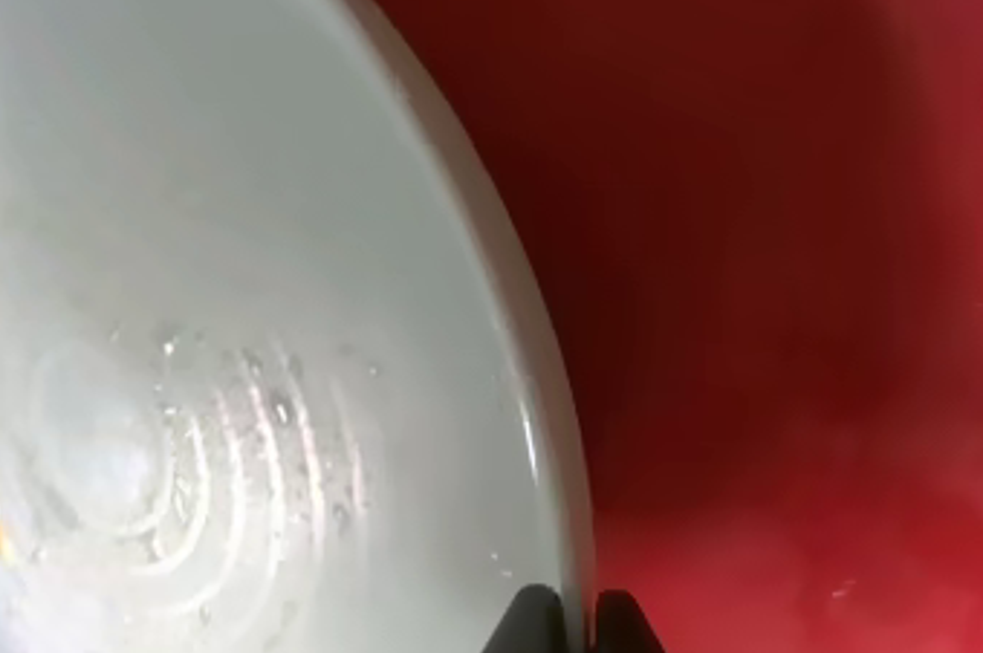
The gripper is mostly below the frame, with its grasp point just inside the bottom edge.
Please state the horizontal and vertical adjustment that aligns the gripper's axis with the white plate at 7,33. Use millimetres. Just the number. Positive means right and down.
(-79, -50)
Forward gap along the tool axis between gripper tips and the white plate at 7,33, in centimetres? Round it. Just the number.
6
